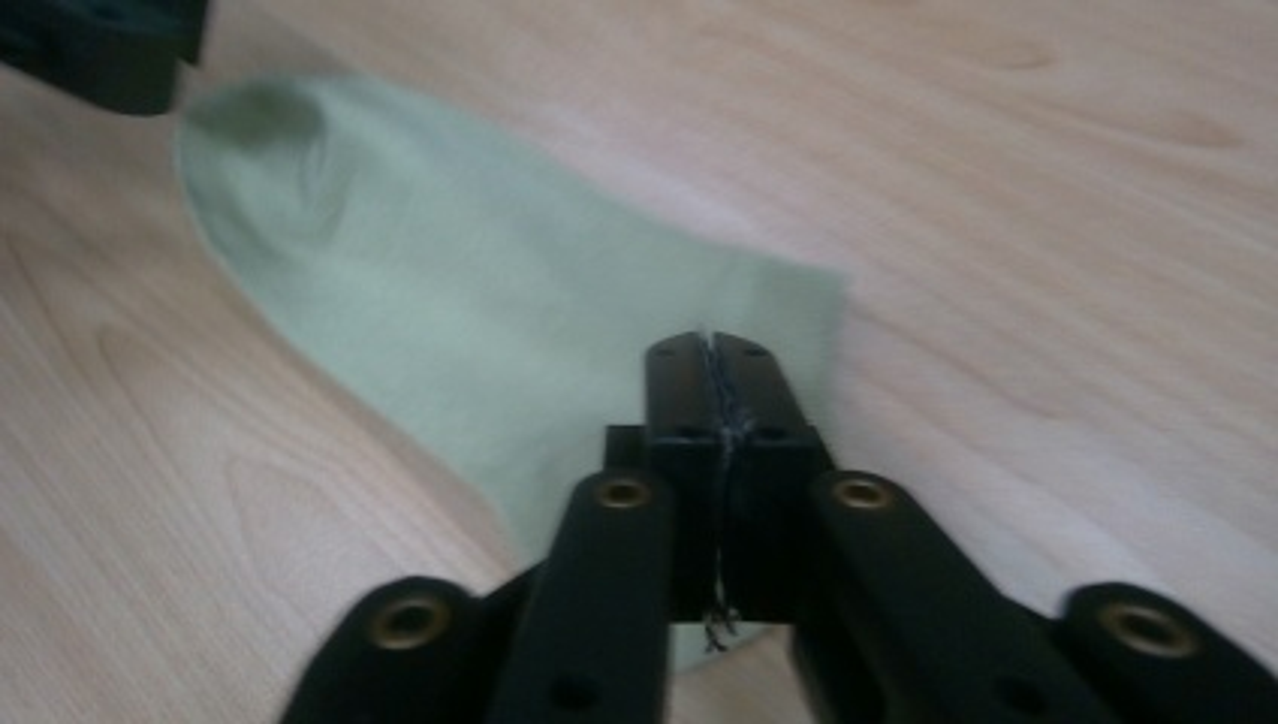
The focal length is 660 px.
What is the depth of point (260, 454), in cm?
16.2
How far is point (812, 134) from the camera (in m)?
0.181
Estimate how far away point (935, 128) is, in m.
0.179
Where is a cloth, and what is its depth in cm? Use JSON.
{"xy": [453, 285], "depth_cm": 16.9}
